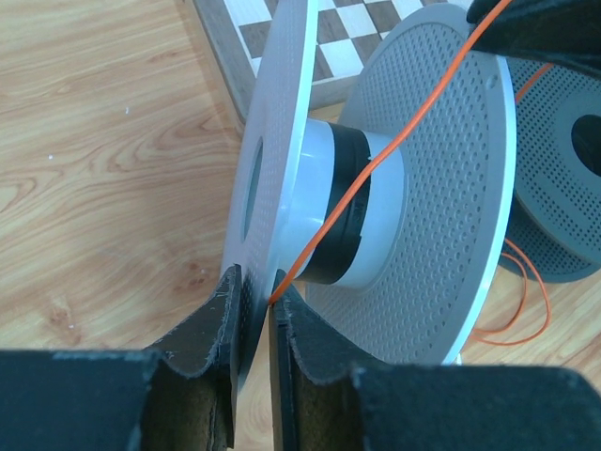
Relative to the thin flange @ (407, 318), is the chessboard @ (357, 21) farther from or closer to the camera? farther
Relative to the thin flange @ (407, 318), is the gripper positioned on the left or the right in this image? left
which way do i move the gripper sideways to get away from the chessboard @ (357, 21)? left
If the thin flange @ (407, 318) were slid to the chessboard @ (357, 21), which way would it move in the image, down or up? up
